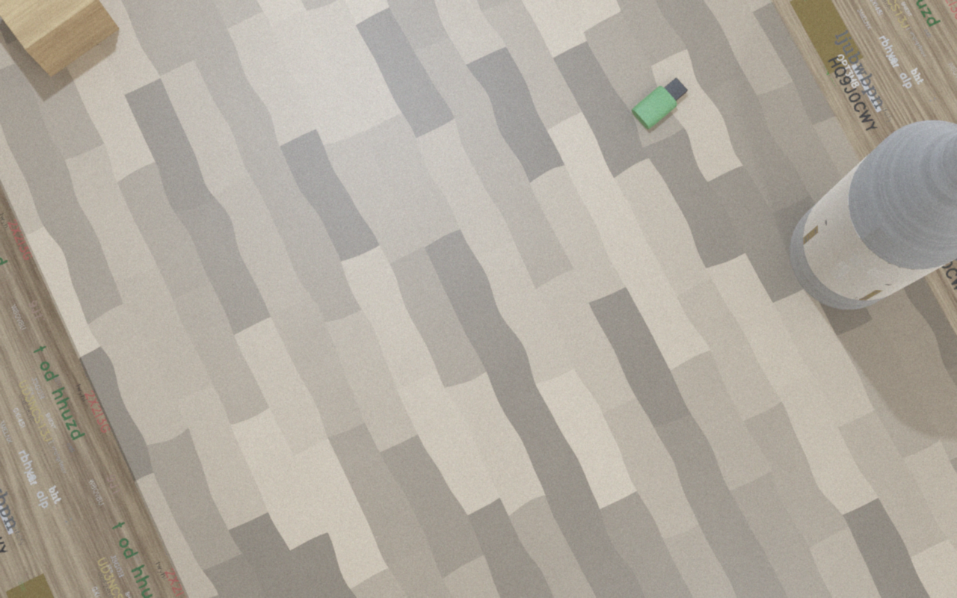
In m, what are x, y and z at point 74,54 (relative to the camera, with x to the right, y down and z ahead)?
(-0.274, -0.166, 0.953)

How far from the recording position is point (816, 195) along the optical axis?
0.95 meters

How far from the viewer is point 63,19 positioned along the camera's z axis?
0.91 meters

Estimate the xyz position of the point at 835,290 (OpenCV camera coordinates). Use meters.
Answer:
(0.226, -0.005, 0.892)

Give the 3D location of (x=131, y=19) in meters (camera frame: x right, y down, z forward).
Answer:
(-0.239, -0.192, 0.966)

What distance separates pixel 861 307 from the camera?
0.93 m

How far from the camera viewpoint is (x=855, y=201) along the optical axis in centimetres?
77.8

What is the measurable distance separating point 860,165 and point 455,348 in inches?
11.45

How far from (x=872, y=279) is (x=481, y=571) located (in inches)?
12.11

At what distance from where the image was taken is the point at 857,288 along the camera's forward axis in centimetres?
86.6

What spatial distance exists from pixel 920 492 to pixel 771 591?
117 mm

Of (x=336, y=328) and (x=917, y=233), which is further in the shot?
(x=336, y=328)

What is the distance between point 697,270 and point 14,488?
1.15m

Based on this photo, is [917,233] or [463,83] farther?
[463,83]

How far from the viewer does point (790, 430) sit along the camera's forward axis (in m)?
0.92

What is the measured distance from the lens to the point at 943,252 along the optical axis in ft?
2.45

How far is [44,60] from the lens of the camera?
0.93 meters

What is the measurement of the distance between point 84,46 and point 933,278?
1239 millimetres

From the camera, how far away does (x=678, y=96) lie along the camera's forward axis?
0.95m

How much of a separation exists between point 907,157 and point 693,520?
29.6cm
